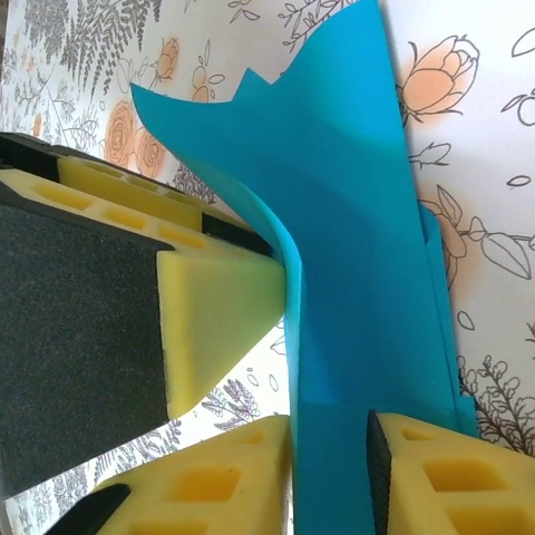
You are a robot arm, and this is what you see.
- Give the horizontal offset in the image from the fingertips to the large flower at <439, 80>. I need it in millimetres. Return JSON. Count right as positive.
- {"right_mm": 24}
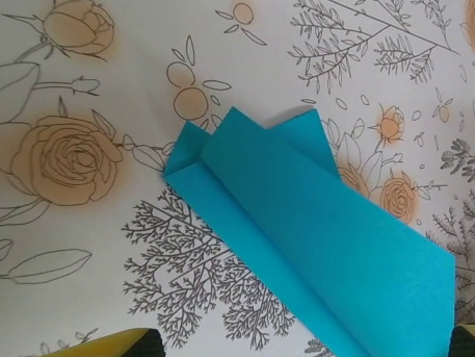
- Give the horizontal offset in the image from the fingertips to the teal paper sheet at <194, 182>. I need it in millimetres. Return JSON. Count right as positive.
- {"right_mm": -37}
